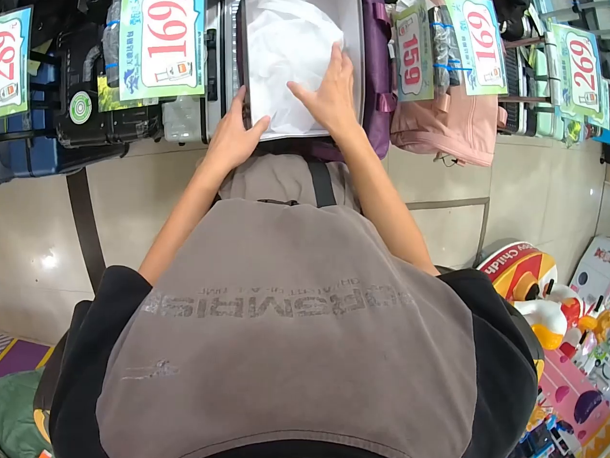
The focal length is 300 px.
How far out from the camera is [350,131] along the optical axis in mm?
437

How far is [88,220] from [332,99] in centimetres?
164.1

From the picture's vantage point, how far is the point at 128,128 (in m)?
0.650

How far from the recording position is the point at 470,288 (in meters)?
0.304

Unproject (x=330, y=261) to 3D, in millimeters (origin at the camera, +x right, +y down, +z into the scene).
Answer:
(25, 32, 286)

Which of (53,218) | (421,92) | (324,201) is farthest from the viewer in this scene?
(53,218)

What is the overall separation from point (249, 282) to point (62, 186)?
173.6 centimetres

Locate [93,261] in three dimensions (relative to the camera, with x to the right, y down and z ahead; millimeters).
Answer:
(-1299, 232, 1503)

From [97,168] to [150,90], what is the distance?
1.293 m

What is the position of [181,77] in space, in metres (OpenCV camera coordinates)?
(-0.190, -0.240, 0.398)

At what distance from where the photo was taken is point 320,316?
22.9 centimetres

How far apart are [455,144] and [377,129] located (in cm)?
19.6

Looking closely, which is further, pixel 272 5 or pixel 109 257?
pixel 109 257

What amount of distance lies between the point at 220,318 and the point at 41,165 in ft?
3.037

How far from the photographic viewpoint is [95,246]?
146.3 centimetres

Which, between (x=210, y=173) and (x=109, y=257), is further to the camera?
(x=109, y=257)

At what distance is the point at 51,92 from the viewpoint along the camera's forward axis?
600 mm

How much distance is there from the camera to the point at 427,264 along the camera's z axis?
41.1cm

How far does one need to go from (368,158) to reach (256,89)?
0.249 meters

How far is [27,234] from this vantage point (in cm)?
143.7

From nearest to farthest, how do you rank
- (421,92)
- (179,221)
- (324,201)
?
(179,221)
(324,201)
(421,92)

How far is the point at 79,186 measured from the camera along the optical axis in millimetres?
1331

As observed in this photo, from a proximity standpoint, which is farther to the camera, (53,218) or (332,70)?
(53,218)
